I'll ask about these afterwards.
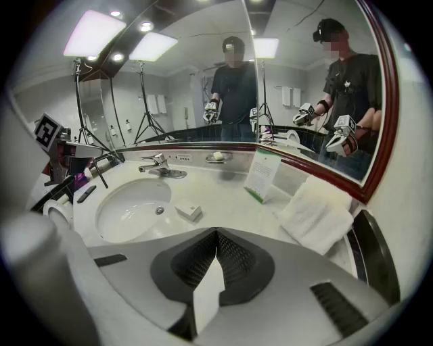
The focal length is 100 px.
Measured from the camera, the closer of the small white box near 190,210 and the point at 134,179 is the small white box near 190,210.
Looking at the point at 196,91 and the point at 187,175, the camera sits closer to the point at 187,175.
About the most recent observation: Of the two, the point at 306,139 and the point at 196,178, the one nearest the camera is the point at 196,178.
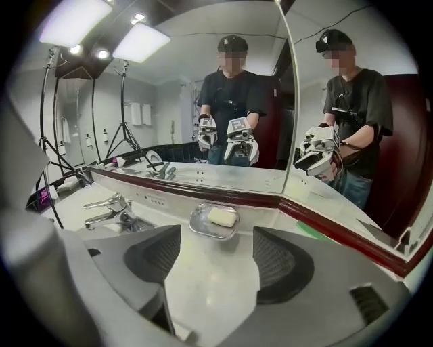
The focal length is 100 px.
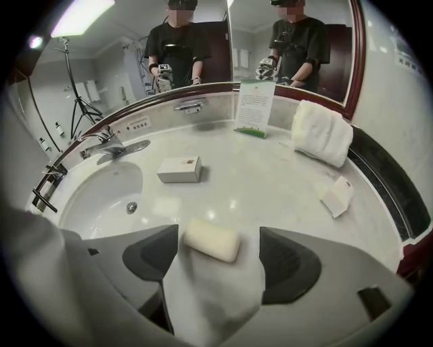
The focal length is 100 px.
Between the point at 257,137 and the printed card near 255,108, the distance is eight centimetres.
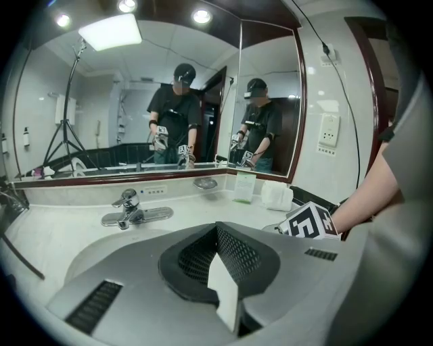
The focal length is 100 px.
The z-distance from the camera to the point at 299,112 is forty centimetres.
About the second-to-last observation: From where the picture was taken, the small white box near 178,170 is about fifteen centimetres away.
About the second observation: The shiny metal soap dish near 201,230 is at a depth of nineteen centimetres.
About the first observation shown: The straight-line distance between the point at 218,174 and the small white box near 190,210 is twenty-four centimetres.
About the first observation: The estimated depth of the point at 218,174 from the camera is forty-six centimetres.
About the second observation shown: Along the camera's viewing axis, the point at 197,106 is one hundred ninety-one centimetres out.
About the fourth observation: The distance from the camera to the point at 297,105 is forty centimetres.
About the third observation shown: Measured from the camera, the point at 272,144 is twenty-three centimetres away.
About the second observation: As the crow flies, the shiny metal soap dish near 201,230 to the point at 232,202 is nine centimetres.
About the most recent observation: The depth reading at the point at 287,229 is fifteen centimetres.
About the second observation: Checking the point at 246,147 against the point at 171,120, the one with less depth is the point at 246,147.
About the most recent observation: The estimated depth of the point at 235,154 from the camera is fifty-four centimetres.
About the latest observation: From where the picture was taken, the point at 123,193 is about twenty-five centimetres away.
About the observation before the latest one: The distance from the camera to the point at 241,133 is twenty-seven centimetres.
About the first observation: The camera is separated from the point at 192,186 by forty centimetres.
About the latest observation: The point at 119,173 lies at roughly thirty-one centimetres from the camera.
